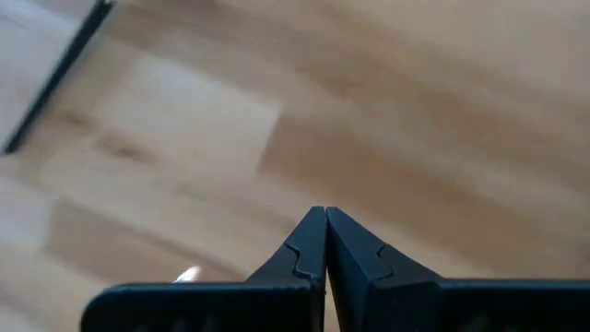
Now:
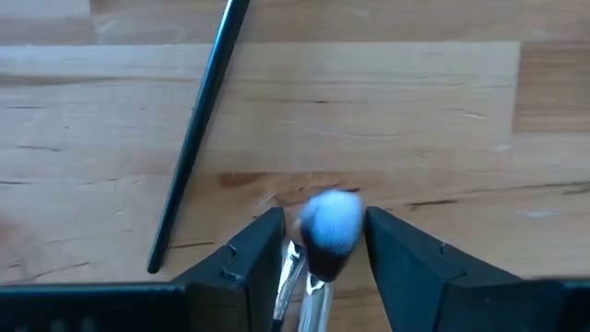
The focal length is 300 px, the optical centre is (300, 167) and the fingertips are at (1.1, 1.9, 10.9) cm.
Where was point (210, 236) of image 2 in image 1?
[50, 148]
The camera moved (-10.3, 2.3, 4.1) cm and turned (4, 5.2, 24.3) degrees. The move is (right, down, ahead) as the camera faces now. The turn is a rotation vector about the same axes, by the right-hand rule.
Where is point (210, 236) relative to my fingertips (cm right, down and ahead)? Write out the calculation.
In image 1: (50, 148)
Lens distortion: small
With the camera's turn undone = (50, 148) rotated by (-4, -5.2, -24.3) degrees = (18, 288)
Parallax in x = 18 - 210 = -192 px
Pixels from centre = 18 - 300 = -282 px
Depth = (focal length · move right - pixels from centre · move ahead) / parallax = (300 · (-10.3) - (-282) · 4.1) / (-192) = (-3090 - (-1156.2)) / (-192) = -1933.8 / (-192) = 10.1 cm
Right of the camera = (x - centre x) · depth / focal length = (210 - 300) · 10.1 / 300 = -3.0 cm
Down from the camera = (y - centre y) · depth / focal length = (236 - 167) · 10.1 / 300 = 2.3 cm
From the fingertips = (right, down, depth) - fingertips = (-3.0, 2.3, 10.1) - (1.1, 1.9, 10.9) = (-4.1, 0.4, -0.8) cm
Between the fingers? maybe
